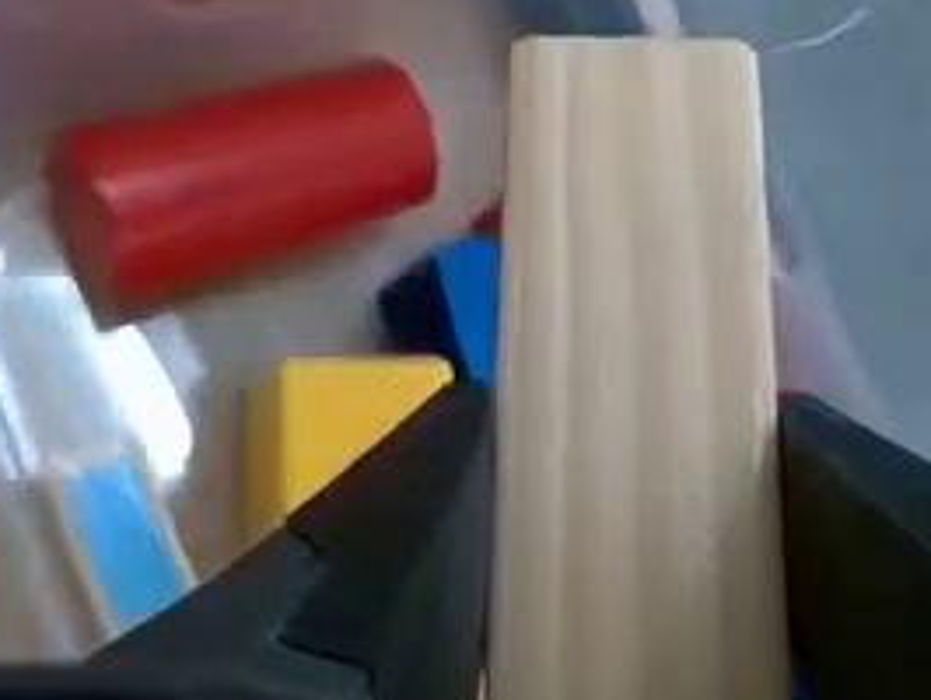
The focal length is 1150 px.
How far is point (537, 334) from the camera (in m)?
0.098
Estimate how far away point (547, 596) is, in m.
0.089
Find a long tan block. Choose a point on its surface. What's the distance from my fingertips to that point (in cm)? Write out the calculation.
Where the fingertips would meet: at (629, 434), depth ≈ 10.9 cm
Long tan block: at (624, 337), depth ≈ 9.8 cm
Forward = object depth - fingertip depth = 9.8 - 10.9 = -1.1 cm
Right of the fingertips ≈ -0.1 cm
Down from the fingertips ≈ -1.0 cm
Total distance = sqrt(forward^2 + right^2 + down^2) = sqrt((-1.1)^2 + (-0.1)^2 + (-1.0)^2) = 1.5 cm
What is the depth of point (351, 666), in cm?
6.0
